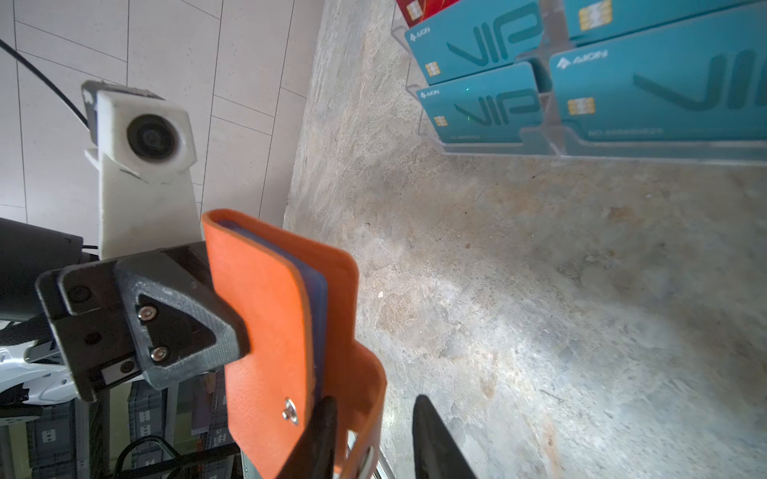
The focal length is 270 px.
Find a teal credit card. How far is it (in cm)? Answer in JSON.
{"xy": [672, 82], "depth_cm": 10.1}
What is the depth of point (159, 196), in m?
0.15
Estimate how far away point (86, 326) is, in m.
0.13
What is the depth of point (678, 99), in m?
0.10
